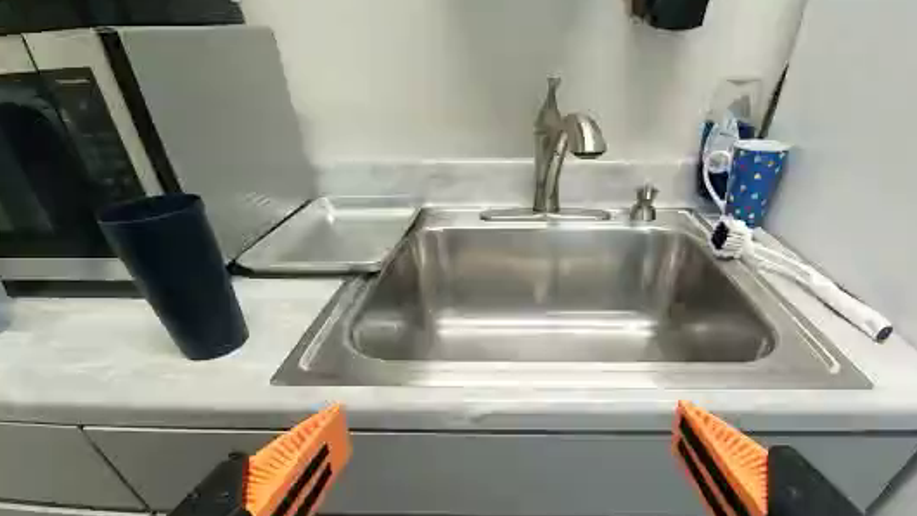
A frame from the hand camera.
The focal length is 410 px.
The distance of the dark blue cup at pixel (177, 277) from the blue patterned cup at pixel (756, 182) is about 84.9 centimeters.
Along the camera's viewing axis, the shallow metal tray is 74.6 centimeters out.
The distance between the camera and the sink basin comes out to 85.6 centimeters.
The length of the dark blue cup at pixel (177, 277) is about 18.1 centimeters.
